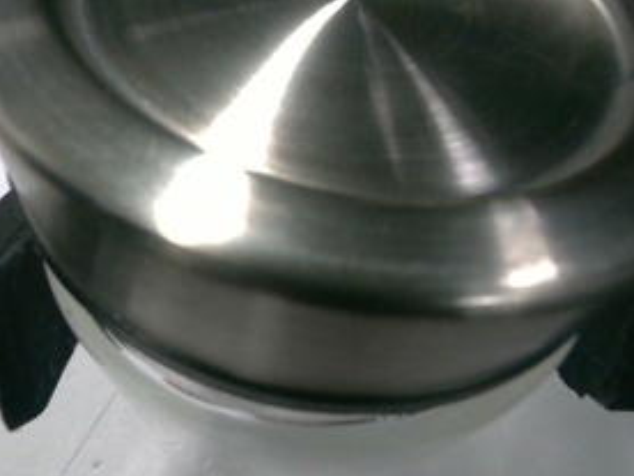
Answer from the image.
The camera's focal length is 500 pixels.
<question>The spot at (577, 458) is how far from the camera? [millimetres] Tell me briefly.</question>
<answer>Along the camera's viewing axis, the spot at (577, 458) is 184 millimetres out.</answer>
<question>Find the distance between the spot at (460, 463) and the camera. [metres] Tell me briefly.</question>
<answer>Seen from the camera, the spot at (460, 463) lies at a depth of 0.178 metres.</answer>
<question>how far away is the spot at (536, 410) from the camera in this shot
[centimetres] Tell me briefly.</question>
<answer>From the lens, the spot at (536, 410) is about 19.2 centimetres away.</answer>
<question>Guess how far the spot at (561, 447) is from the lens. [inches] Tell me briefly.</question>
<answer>The spot at (561, 447) sits 7.3 inches from the camera.</answer>
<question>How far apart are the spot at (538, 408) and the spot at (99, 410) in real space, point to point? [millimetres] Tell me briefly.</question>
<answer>Going straight from the spot at (538, 408) to the spot at (99, 410) covers 159 millimetres.</answer>
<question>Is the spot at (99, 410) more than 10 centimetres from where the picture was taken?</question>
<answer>yes</answer>
